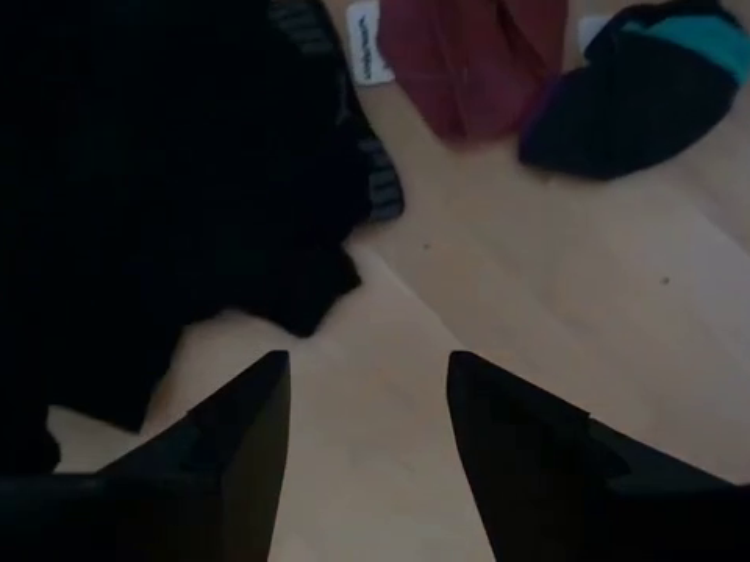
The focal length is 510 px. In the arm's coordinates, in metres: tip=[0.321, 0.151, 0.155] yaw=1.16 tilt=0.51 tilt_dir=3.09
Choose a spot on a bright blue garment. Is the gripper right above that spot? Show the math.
Bright blue garment: at (702, 33)
Spot straight below the gripper: (398, 352)
Offset right in the image ≈ 0.144 m
Offset up in the image ≈ 0.149 m
Image right, in the arm's axes = (cos(yaw), sin(yaw)) = (cos(1.16), sin(1.16)) = (0.399, 0.917)
Image up, in the arm's axes = (-sin(yaw), cos(yaw)) = (-0.917, 0.399)
Move = offset right · image right + offset up · image up = 0.144 · (0.399, 0.917) + 0.149 · (-0.917, 0.399) = (-0.079, 0.191) m
Target = tip + move = (0.321, 0.151) + (-0.079, 0.191) = (0.242, 0.342) m
Length of the move = √((-0.079)² + 0.191²) = 0.207 m
Lined up (within 0.02 m)? 0.207 ≥ 0.02, so no
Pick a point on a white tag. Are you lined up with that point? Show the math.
White tag: at (372, 72)
Spot straight below the gripper: (398, 352)
Offset right in the image ≈ -0.012 m
Offset up in the image ≈ 0.154 m
Image right, in the arm's axes = (cos(yaw), sin(yaw)) = (cos(1.16), sin(1.16)) = (0.399, 0.917)
Image up, in the arm's axes = (-sin(yaw), cos(yaw)) = (-0.917, 0.399)
Move = offset right · image right + offset up · image up = -0.012 · (0.399, 0.917) + 0.154 · (-0.917, 0.399) = (-0.146, 0.050) m
Target = tip + move = (0.321, 0.151) + (-0.146, 0.050) = (0.175, 0.201) m
Length of the move = √((-0.146)² + 0.050²) = 0.154 m
Lined up (within 0.02 m)? 0.154 ≥ 0.02, so no
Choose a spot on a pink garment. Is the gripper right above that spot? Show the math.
Pink garment: at (469, 49)
Spot straight below the gripper: (398, 352)
Offset right in the image ≈ 0.040 m
Offset up in the image ≈ 0.157 m
Image right, in the arm's axes = (cos(yaw), sin(yaw)) = (cos(1.16), sin(1.16)) = (0.399, 0.917)
Image up, in the arm's axes = (-sin(yaw), cos(yaw)) = (-0.917, 0.399)
Move = offset right · image right + offset up · image up = 0.040 · (0.399, 0.917) + 0.157 · (-0.917, 0.399) = (-0.128, 0.099) m
Target = tip + move = (0.321, 0.151) + (-0.128, 0.099) = (0.193, 0.250) m
Length of the move = √((-0.128)² + 0.099²) = 0.162 m
Lined up (within 0.02 m)? 0.162 ≥ 0.02, so no
